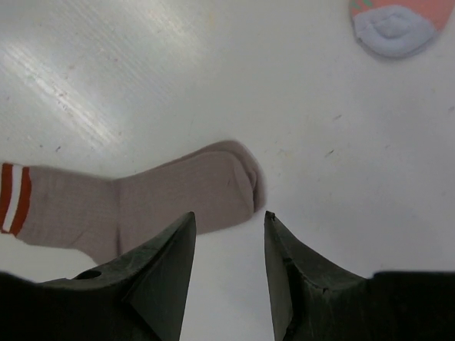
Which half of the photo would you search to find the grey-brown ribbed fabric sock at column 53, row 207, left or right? left
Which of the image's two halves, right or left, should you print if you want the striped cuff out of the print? right
